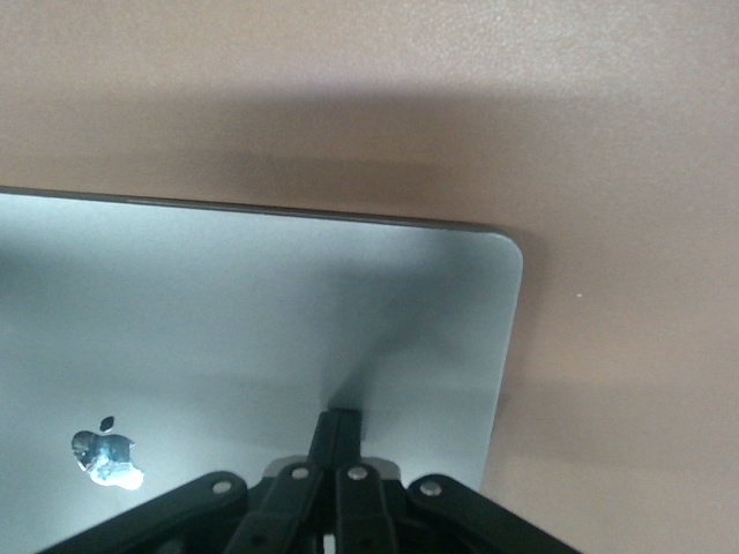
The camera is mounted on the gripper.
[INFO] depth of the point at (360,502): 102 mm
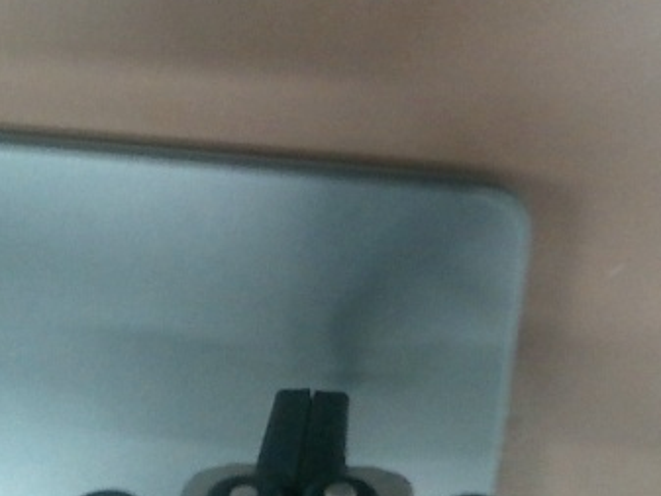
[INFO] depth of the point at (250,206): 161 mm
